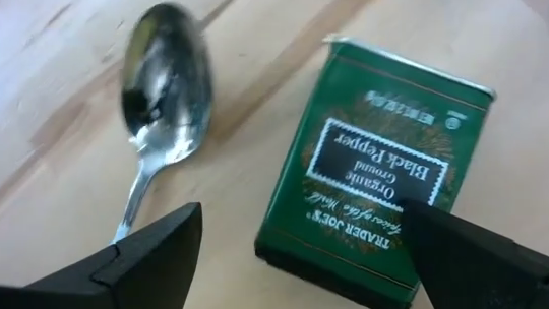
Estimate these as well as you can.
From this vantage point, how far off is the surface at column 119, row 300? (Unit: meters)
0.060
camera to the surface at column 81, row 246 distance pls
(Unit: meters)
0.149
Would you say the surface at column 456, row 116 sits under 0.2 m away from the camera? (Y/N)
Y
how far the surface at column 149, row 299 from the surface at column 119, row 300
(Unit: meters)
0.012
